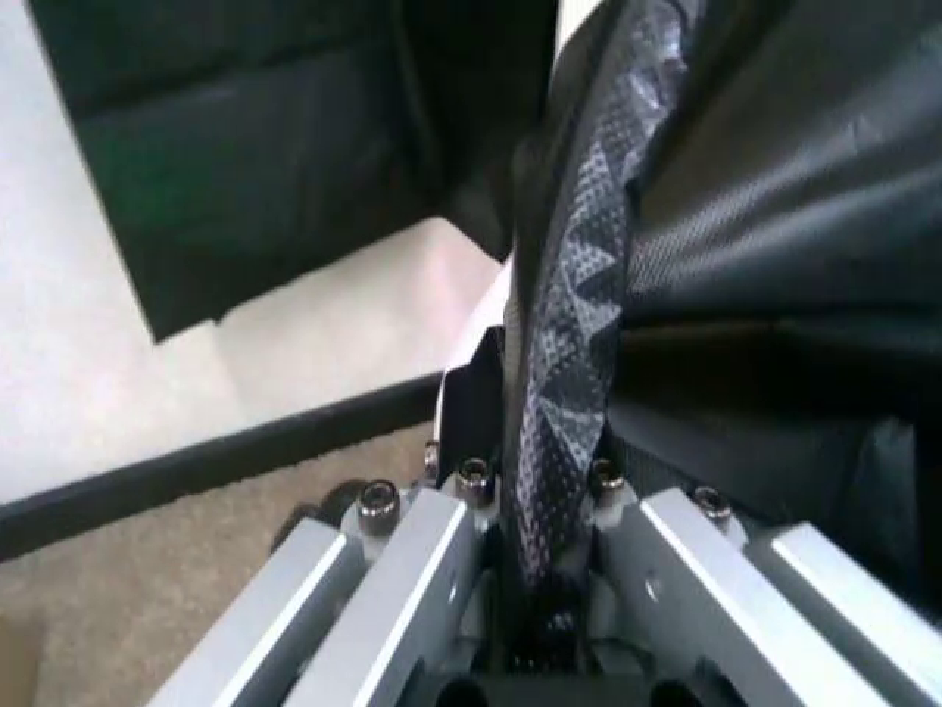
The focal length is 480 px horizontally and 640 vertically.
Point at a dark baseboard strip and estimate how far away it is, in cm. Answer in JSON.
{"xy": [44, 519], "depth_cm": 43.5}
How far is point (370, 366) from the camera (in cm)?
49.0
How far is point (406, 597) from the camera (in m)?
0.068
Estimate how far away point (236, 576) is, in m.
0.449
